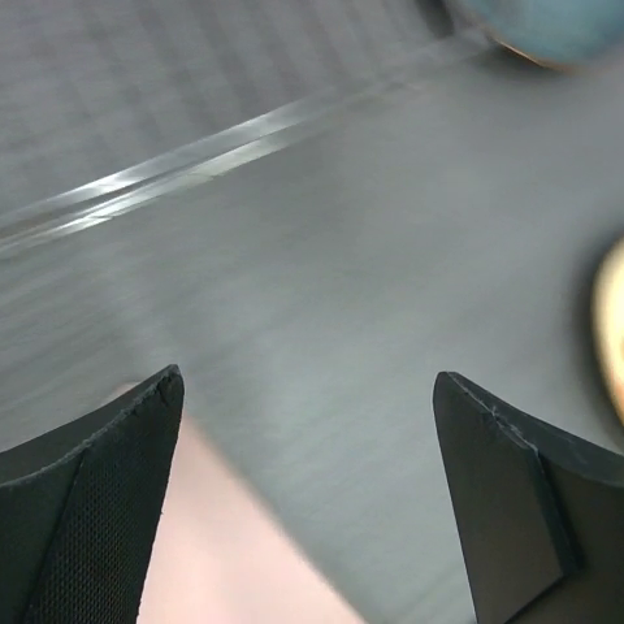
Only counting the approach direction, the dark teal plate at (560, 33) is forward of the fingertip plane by 350 mm.
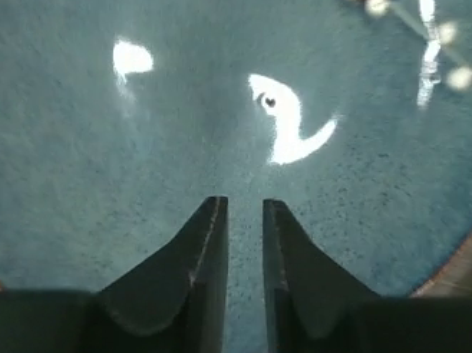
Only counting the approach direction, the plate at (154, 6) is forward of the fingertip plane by 75 mm.
